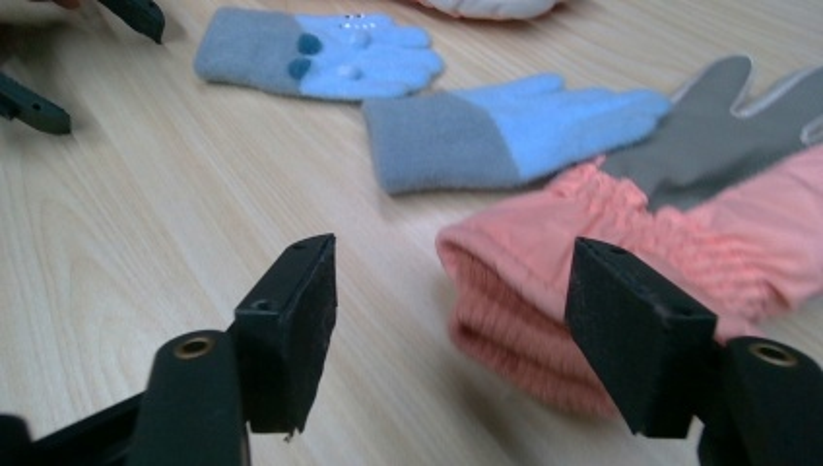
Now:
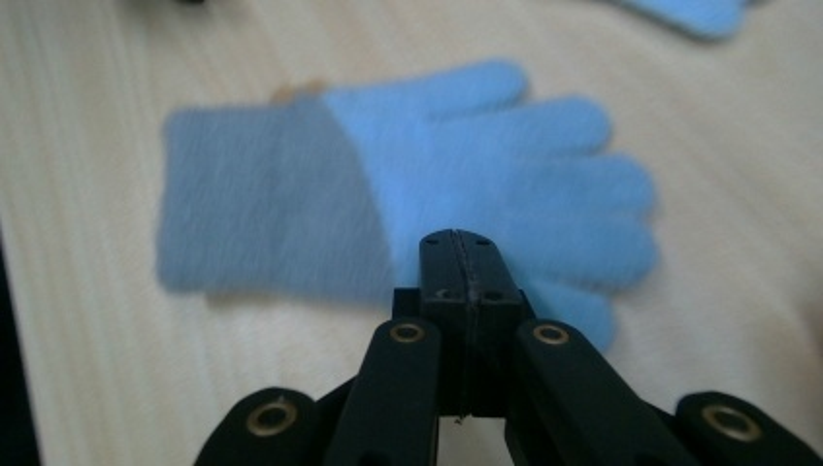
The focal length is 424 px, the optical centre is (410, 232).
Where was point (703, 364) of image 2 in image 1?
[397, 291]
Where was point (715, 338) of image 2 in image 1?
[403, 276]
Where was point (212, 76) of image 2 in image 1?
[81, 173]
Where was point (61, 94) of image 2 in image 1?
out of view
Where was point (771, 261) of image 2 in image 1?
[435, 228]
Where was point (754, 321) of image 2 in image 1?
[425, 262]
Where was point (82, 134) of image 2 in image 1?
out of view
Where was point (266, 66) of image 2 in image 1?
[122, 162]
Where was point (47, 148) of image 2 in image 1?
out of view
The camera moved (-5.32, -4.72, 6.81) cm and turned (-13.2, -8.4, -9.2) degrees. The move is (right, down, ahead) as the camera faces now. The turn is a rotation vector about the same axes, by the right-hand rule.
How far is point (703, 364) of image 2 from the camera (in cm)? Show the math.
Same point in image 1: (397, 291)
Lens distortion: small
With the camera's turn undone = (397, 291) rotated by (13.2, 8.4, 9.2) degrees = (458, 195)
Parallax in x = 458 - 703 = -245 px
Pixels from centre = 458 - 410 = 48 px
Depth = (focal length * move right - pixels from centre * move ahead) / parallax = (424 * (-5.32) - 48 * 6.81) / (-245) = (-2255.68 - 326.88) / (-245) = -2582.56 / (-245) = 10.5 cm
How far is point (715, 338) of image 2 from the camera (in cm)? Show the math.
Same point in image 1: (403, 276)
Lens distortion: small
With the camera's turn undone = (403, 276) rotated by (13.2, 8.4, 9.2) degrees = (466, 181)
Parallax in x = 466 - 715 = -249 px
Pixels from centre = 466 - 410 = 56 px
Depth = (focal length * move right - pixels from centre * move ahead) / parallax = (424 * (-5.32) - 56 * 6.81) / (-249) = (-2255.68 - 381.36) / (-249) = -2637.04 / (-249) = 10.6 cm
